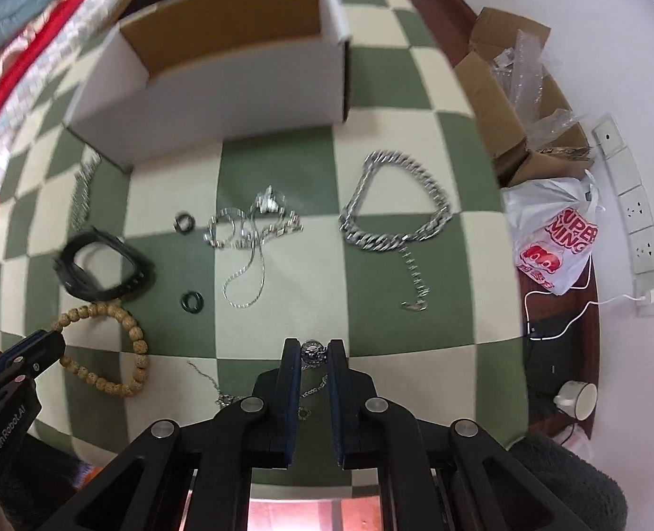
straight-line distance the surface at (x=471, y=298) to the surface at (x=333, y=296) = 8.3 cm
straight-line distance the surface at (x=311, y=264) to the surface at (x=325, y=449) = 10.9 cm
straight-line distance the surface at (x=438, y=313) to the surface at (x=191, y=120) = 19.2 cm
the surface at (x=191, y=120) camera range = 15.5 cm
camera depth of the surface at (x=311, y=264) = 16.5 cm
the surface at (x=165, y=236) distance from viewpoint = 17.1 cm
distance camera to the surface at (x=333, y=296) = 16.2 cm
